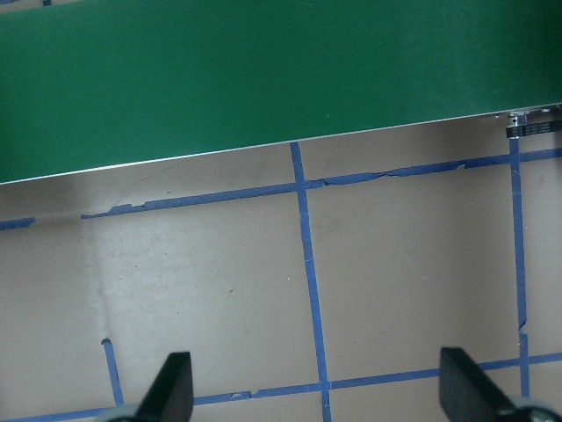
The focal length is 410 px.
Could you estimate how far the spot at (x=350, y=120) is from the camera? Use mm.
372
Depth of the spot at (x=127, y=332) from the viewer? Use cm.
47.9
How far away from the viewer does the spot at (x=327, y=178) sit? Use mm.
453
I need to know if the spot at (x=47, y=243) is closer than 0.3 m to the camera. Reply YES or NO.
NO
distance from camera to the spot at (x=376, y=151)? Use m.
0.450
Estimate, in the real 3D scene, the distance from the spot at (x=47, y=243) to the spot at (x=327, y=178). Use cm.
32.6
